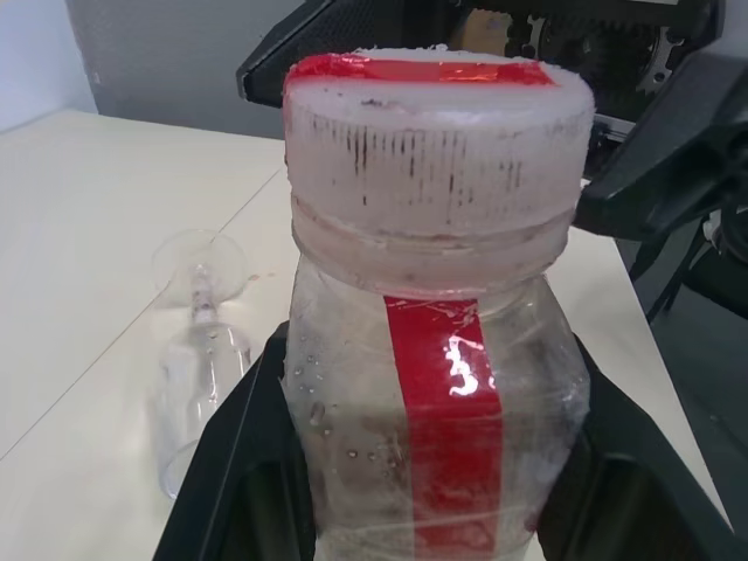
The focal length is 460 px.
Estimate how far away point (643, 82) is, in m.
0.102
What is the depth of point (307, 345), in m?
0.064
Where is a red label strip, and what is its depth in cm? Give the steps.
Location: (450, 396)
Endpoints: (409, 430), (500, 419)
Apparent size = √((500 − 409)² + (430 − 419)²) = 92 px
Physical size ≈ 1.1 cm
Distance = focal length × physical size ÷ apparent size = 460 × 1.1 ÷ 92 = 5.5 cm
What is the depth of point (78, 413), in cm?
27.0
